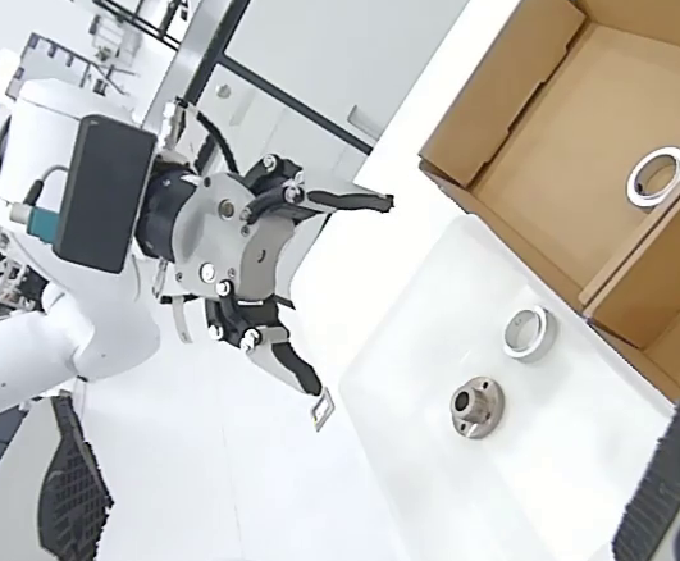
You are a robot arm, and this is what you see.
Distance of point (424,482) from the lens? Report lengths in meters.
about 0.560 meters
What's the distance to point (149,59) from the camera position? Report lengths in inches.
about 206.3 inches
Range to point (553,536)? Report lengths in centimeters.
about 41.7 centimeters
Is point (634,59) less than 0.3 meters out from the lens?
nope
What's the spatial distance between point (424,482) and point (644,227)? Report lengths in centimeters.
about 31.1 centimeters
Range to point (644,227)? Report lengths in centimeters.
about 38.3 centimeters
